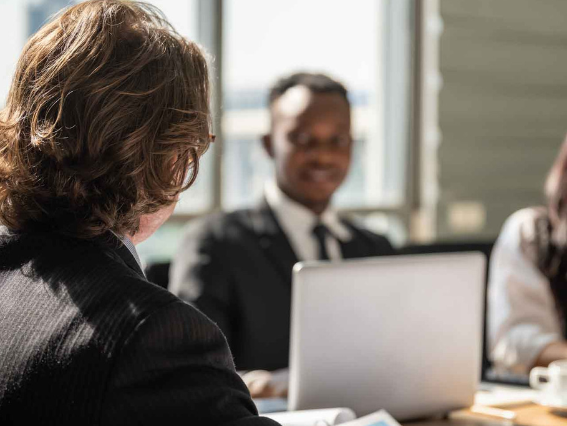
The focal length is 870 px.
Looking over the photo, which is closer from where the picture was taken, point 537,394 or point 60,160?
point 60,160

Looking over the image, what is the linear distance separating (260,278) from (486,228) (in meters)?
2.09

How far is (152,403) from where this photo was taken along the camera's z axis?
2.79 feet

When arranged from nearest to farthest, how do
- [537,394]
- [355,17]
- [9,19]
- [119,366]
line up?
[119,366] → [537,394] → [9,19] → [355,17]

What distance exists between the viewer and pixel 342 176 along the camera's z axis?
2.58 m

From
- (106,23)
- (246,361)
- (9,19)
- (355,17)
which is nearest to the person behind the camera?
(106,23)

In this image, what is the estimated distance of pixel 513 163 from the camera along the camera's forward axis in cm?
427

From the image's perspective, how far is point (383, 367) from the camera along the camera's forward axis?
1.57m

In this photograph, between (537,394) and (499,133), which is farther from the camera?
(499,133)

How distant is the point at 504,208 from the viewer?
4.28 metres

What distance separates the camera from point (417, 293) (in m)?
1.58

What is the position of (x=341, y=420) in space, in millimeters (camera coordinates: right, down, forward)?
(94, 336, 1419)

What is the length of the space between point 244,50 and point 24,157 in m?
2.78

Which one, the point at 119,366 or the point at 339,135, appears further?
the point at 339,135

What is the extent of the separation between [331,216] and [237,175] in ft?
4.03

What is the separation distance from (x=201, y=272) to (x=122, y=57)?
4.73 ft

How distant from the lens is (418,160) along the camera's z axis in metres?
4.18

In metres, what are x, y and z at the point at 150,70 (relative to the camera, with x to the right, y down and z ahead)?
(-0.15, -0.17, 1.02)

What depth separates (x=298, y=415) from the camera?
141 cm

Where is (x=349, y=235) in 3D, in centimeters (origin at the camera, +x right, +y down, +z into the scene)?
(20, 7, 264)

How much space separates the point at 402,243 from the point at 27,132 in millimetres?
3241

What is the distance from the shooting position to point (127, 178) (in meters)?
1.01

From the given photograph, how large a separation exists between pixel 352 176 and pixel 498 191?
755 millimetres
